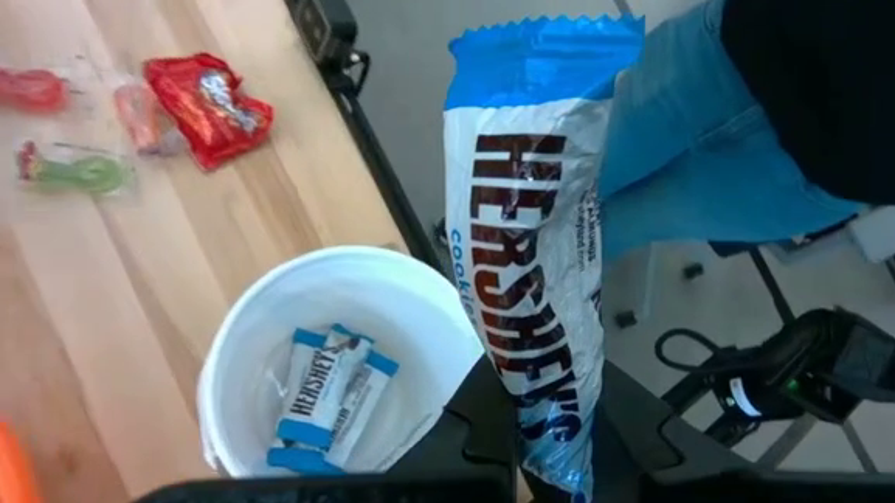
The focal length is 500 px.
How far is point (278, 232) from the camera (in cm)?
37.8
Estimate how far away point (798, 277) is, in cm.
214.4
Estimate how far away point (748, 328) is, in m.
1.88
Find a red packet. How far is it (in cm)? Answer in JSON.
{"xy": [222, 118], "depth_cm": 36.6}
